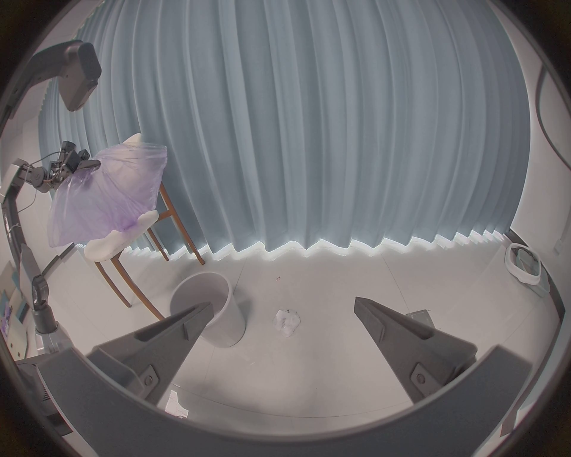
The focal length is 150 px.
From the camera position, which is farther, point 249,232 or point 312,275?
point 249,232

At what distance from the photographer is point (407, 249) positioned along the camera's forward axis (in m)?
0.778

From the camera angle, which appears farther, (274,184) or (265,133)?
(274,184)

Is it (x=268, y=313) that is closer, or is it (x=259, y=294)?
(x=268, y=313)

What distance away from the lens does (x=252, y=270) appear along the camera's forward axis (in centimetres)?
82.3

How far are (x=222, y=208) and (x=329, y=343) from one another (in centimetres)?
75.6

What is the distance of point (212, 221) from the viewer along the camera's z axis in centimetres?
86.6

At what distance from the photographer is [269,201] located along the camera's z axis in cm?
74.4

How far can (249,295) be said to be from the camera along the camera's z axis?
0.686 metres

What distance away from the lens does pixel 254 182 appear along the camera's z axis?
2.166 ft

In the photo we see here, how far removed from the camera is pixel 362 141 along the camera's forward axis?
54.5 cm

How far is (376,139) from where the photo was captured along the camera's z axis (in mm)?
544

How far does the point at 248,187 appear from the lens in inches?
30.15

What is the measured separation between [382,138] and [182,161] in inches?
36.13

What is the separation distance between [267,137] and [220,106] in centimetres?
25.3

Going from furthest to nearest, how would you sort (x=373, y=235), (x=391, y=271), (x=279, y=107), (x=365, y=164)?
(x=373, y=235)
(x=391, y=271)
(x=365, y=164)
(x=279, y=107)

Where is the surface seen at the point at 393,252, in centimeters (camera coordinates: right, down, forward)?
(64.2, 14.0, 78.5)

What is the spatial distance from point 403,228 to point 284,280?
2.408ft

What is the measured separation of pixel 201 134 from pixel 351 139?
619mm

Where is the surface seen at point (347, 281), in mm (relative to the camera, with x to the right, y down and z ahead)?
(301, 253, 685)

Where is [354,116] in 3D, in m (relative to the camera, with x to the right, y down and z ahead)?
(0.268, -0.430, 0.478)

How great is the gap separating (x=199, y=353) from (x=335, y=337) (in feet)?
1.724

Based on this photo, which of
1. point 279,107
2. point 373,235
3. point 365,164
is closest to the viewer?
point 279,107
